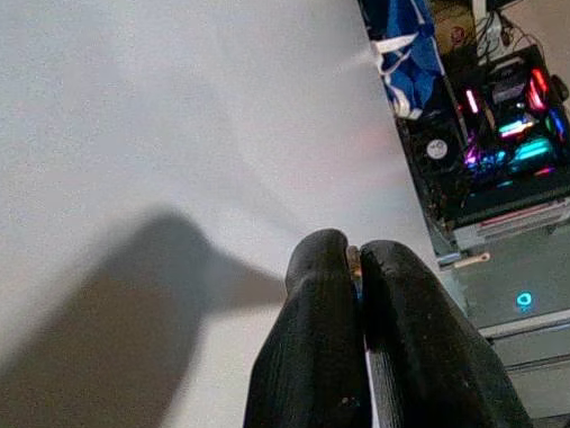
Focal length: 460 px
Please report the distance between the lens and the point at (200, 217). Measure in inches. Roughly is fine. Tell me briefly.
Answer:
Roughly 5 in.
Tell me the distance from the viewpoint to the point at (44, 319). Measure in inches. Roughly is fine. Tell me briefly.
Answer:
It's roughly 3 in from the lens.
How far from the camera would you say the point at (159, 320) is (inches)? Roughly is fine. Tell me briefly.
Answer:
Somewhere near 4 in.
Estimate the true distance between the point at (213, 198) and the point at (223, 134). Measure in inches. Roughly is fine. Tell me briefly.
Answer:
Roughly 1 in in a straight line.
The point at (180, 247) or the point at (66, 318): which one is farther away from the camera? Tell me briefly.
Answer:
The farther one is the point at (180, 247).
